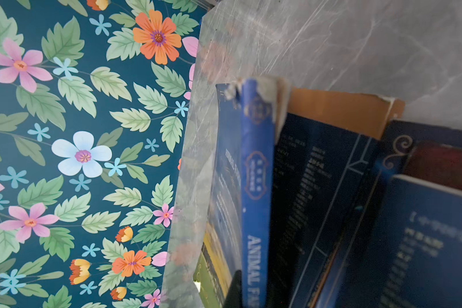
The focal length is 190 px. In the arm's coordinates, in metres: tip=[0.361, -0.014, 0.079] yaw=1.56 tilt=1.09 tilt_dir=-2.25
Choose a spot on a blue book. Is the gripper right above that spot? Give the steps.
Blue book: pixel (433, 292)
Spot straight below the gripper: (317, 261)
Offset right in the image: about 0.055 m
Offset up in the image: about 0.003 m
Image right, in the arm's axes = (cos(yaw), sin(yaw)) = (cos(1.56), sin(1.56)) = (0.011, 1.000)
Image up, in the arm's axes = (-sin(yaw), cos(yaw)) = (-1.000, 0.011)
Move = offset right * image right + offset up * image up = 0.055 * (0.011, 1.000) + 0.003 * (-1.000, 0.011) = (-0.002, 0.055) m
Goal = tip + move = (0.361, -0.014) + (-0.002, 0.055) = (0.359, 0.041) m
Length of the move = sqrt((-0.002)^2 + 0.055^2) = 0.055 m
Lined up (within 0.02 m)? 0.055 >= 0.02, so no
